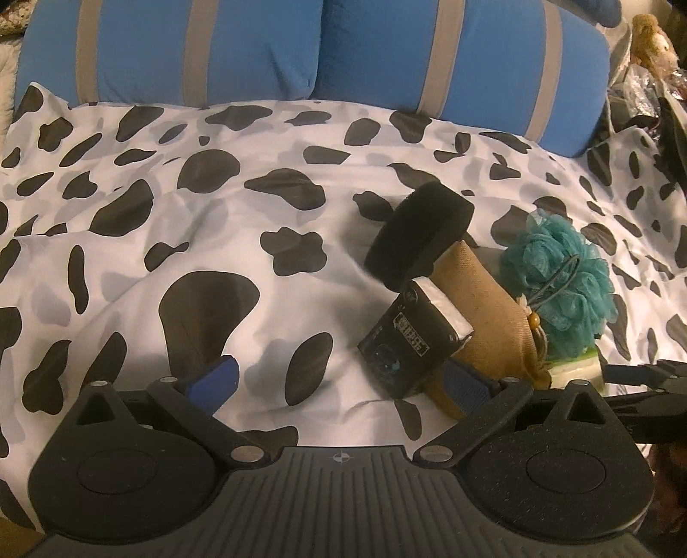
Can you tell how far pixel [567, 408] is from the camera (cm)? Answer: 6.8 centimetres
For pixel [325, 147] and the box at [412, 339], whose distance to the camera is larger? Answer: Pixel [325, 147]
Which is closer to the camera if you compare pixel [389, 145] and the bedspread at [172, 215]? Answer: The bedspread at [172, 215]
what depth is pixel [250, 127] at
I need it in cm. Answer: 40.5 centimetres
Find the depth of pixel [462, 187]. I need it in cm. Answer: 39.0 centimetres
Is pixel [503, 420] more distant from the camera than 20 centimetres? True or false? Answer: False
